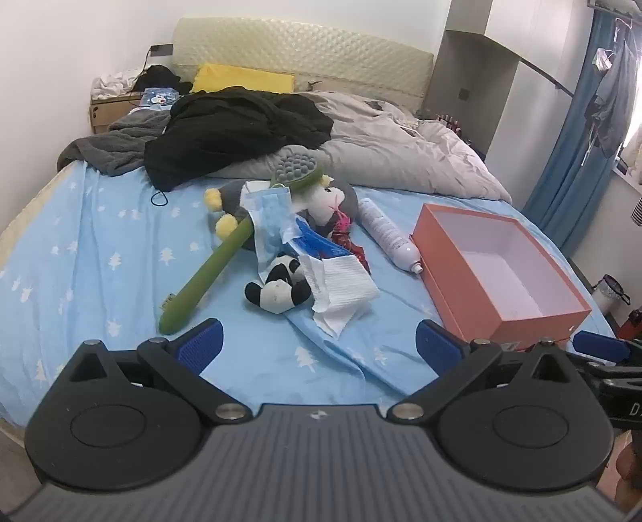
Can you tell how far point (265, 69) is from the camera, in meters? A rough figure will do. 1.69 m
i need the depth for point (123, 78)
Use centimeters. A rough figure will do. 132 cm
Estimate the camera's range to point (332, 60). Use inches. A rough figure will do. 67 in
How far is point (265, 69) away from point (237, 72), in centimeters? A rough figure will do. 20 cm
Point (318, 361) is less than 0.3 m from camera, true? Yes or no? no
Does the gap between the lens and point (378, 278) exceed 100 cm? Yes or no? no
